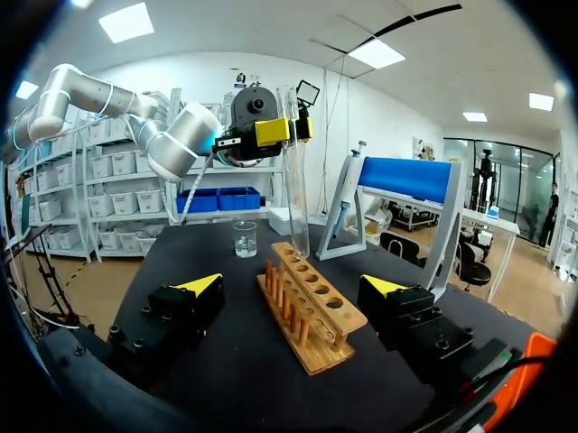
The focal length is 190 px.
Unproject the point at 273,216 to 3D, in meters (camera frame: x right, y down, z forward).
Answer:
(-0.071, 0.019, 0.690)

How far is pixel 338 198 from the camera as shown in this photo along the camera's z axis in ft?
1.524

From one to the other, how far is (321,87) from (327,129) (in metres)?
0.708

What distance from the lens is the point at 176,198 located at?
158.5 centimetres

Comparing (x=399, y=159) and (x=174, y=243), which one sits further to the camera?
(x=174, y=243)

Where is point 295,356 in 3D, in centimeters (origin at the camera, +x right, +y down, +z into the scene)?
(0.4, 19.8, 20.2)

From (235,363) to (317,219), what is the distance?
589mm

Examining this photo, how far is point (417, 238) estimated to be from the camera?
2.588 meters

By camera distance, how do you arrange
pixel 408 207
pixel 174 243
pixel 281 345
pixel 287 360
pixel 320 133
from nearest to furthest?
pixel 287 360, pixel 281 345, pixel 174 243, pixel 320 133, pixel 408 207

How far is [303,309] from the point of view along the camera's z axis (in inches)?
11.15

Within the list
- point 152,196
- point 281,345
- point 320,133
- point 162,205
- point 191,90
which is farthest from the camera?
point 320,133

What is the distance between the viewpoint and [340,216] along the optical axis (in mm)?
423

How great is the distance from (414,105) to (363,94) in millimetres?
1535

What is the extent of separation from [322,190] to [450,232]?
2.665 metres

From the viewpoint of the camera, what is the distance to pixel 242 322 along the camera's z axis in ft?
0.861

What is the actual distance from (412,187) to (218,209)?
5.774ft

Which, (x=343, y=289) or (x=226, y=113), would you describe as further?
(x=226, y=113)

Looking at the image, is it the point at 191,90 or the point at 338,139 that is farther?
the point at 338,139

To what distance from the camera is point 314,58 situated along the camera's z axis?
6.859 ft

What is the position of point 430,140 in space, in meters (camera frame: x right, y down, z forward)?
(3.668, -1.881, 3.853)

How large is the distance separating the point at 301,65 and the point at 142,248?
3141 millimetres

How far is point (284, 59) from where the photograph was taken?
2132 millimetres

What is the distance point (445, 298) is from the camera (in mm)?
276
